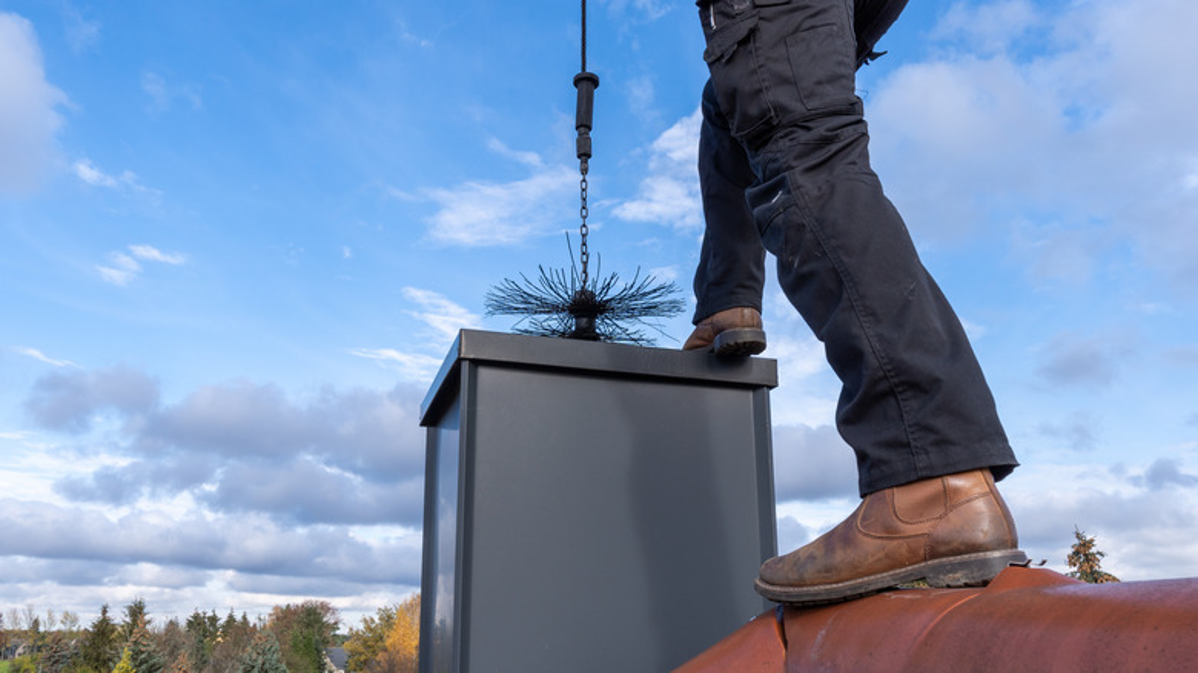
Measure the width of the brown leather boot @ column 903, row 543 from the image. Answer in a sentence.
A grasp on the brown leather boot @ column 903, row 543 requires a jaw opening of about 0.10 m.

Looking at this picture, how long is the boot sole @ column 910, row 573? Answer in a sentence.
The actual length of the boot sole @ column 910, row 573 is close to 0.29 m.

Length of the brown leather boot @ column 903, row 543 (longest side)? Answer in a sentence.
End to end, the brown leather boot @ column 903, row 543 spans about 0.29 m.

